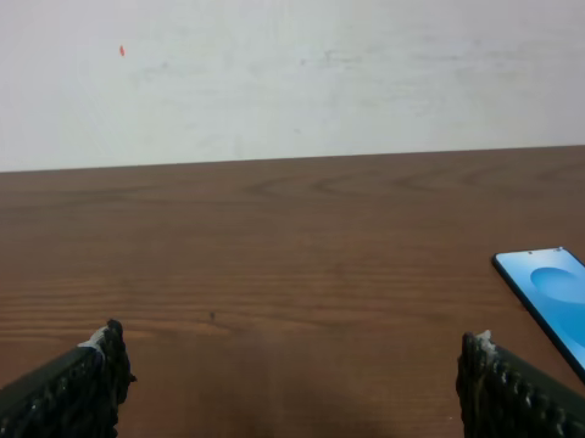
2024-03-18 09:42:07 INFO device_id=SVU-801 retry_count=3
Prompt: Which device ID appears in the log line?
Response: The device ID in the log line is SVU-801.

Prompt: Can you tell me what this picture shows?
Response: A brown tabletop against a pale wall, with two dark ridged gripper fingers at the bottom corners and a flat blue object with a dark edge at the right.

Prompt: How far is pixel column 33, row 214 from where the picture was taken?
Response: About 49.6 cm.

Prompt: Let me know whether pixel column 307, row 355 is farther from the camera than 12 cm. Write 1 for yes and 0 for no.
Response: 1

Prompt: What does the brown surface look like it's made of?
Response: Wood or wood-look laminate.

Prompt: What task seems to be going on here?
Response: Unclear; the gripper is open and holding nothing.

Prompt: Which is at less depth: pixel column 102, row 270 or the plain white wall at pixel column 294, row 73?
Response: Pixel column 102, row 270.

